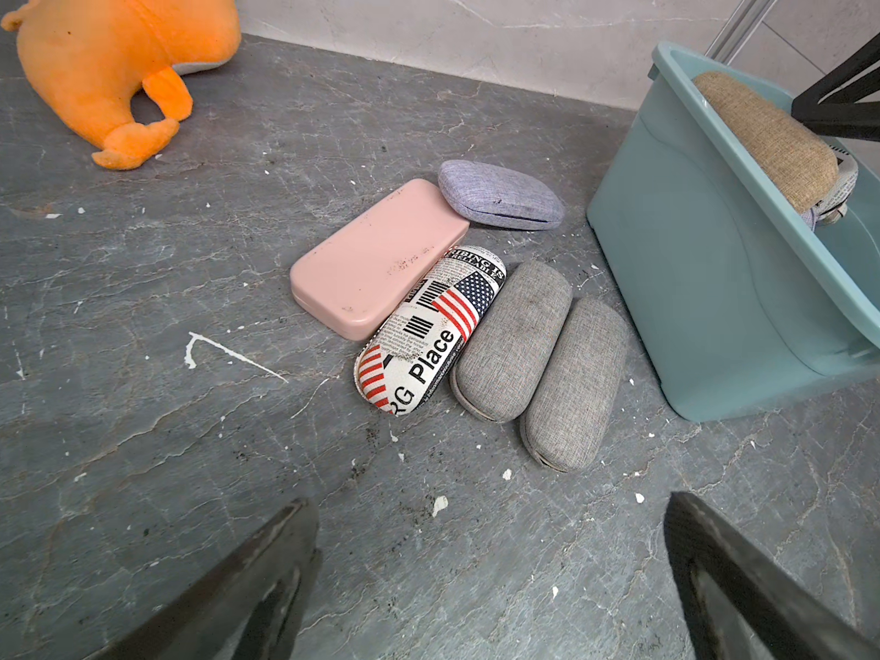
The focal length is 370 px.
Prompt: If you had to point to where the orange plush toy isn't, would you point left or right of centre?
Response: right

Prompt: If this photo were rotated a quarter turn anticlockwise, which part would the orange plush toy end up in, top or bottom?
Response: bottom

